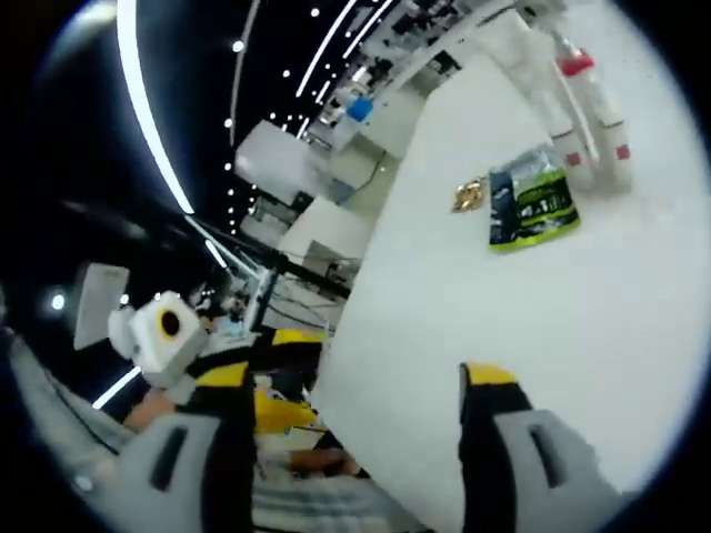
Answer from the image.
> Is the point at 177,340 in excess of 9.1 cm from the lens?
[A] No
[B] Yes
B
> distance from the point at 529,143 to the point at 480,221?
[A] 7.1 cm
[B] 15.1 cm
B
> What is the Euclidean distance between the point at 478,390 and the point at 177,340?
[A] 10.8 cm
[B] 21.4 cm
B
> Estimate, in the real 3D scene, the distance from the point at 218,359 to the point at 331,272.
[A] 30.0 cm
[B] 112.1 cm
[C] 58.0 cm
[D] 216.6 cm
D
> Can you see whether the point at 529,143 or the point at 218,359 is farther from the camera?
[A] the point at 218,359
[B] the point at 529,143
B
